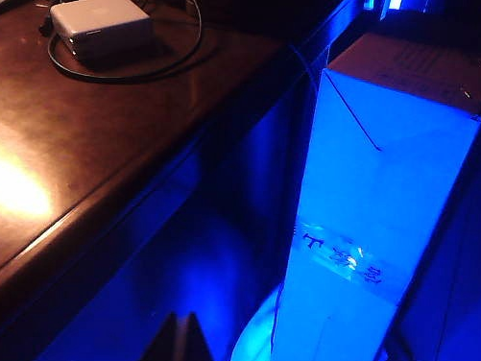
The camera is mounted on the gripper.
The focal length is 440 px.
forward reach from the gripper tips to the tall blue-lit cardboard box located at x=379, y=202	23.3 centimetres
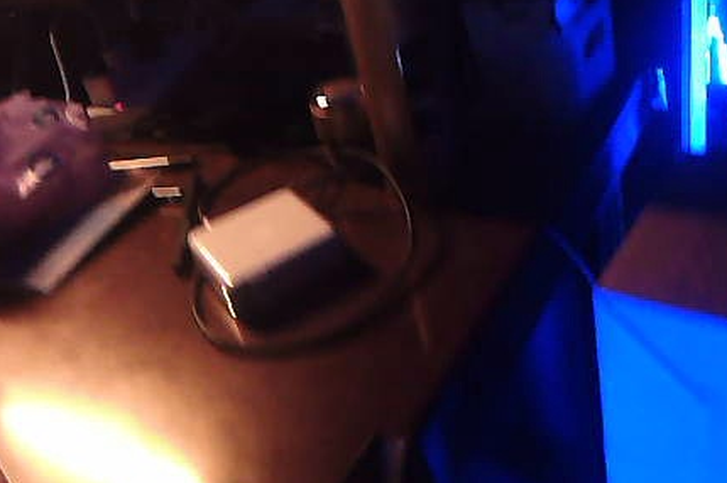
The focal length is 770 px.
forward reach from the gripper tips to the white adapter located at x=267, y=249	33.0 centimetres
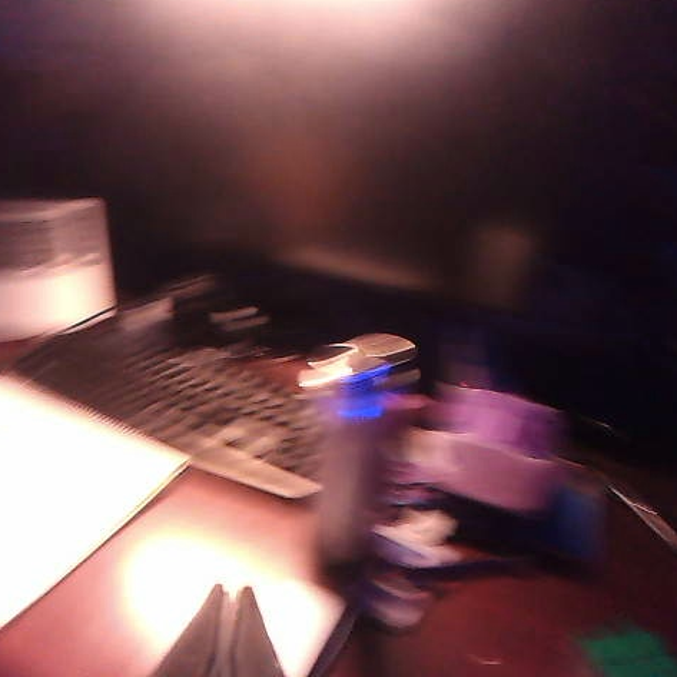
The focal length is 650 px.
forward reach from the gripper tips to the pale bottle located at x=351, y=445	35.7 centimetres
